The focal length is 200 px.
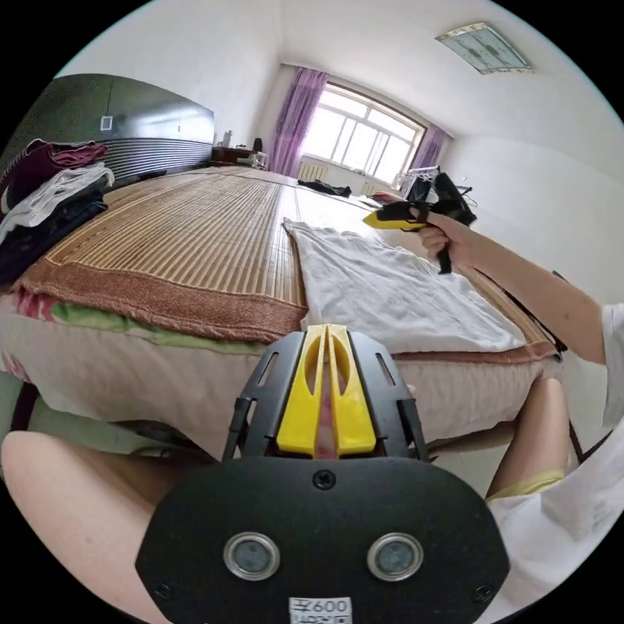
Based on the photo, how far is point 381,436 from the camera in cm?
6.0

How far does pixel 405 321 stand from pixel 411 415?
0.256 metres

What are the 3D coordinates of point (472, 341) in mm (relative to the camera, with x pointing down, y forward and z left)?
(50, 308, -299)

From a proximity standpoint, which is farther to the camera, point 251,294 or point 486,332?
point 486,332

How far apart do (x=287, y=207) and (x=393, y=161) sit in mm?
4678

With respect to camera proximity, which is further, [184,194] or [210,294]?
[184,194]

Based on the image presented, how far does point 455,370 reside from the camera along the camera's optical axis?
258 mm

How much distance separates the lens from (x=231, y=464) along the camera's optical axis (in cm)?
4.7

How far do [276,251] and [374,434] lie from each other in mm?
351

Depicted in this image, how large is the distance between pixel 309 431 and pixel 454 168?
526.8 cm

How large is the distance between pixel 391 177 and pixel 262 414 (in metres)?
5.288

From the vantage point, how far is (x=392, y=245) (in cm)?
69.7

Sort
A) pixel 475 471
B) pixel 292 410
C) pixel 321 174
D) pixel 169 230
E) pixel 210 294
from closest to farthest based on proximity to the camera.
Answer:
1. pixel 292 410
2. pixel 210 294
3. pixel 169 230
4. pixel 475 471
5. pixel 321 174

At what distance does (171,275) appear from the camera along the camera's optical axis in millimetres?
229

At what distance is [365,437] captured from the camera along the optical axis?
0.199ft

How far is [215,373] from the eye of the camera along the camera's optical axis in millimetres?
179

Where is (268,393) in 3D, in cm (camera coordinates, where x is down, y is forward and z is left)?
(3.3, 7.9, 1.8)

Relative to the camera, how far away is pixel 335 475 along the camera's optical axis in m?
0.044

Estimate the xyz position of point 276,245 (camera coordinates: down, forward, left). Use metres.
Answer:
(-0.132, 0.391, 0.070)

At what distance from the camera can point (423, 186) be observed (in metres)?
2.808

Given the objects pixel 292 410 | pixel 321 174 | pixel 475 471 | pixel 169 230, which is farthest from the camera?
pixel 321 174

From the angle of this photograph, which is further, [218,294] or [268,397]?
[218,294]

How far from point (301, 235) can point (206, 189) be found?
0.533m
